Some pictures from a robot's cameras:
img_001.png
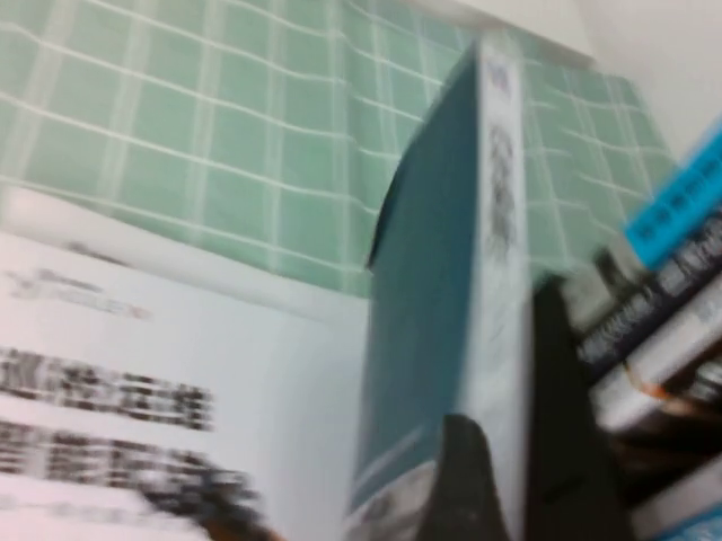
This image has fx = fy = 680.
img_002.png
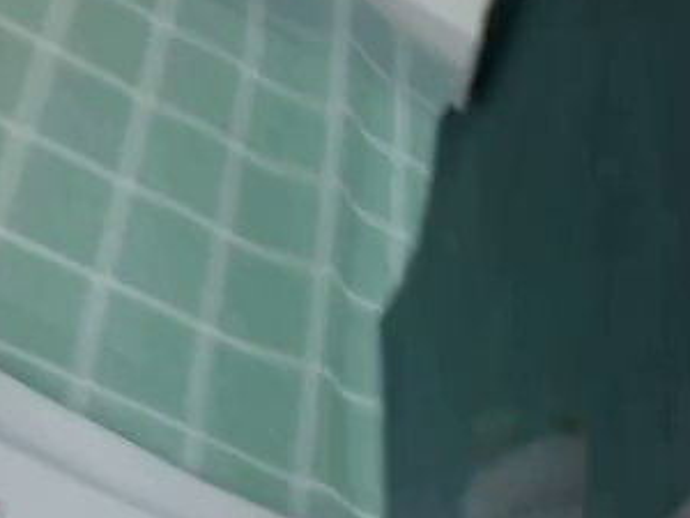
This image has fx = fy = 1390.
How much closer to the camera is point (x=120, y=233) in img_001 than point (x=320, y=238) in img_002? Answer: 0.205 m
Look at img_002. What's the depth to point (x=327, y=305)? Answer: 0.467 m
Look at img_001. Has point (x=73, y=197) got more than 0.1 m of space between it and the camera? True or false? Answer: True
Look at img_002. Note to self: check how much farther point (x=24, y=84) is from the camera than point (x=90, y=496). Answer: 0.088 m
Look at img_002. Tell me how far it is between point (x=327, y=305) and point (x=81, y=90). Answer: 0.108 m
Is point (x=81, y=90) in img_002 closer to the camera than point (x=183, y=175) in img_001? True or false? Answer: False
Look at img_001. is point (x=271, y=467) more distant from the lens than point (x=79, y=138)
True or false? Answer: False
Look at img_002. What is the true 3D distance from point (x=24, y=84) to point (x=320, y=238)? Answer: 0.114 m
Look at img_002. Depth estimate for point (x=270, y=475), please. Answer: 0.403 m
